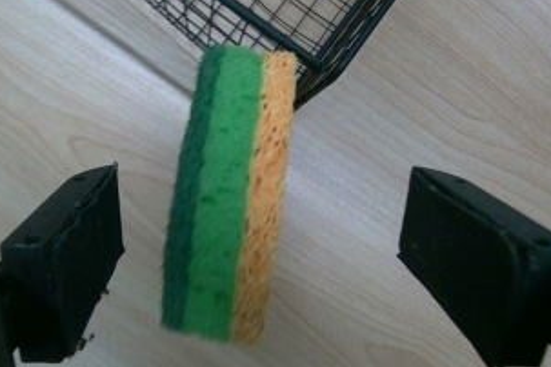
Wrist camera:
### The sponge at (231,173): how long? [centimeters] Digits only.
7

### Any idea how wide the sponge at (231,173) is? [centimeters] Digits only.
3

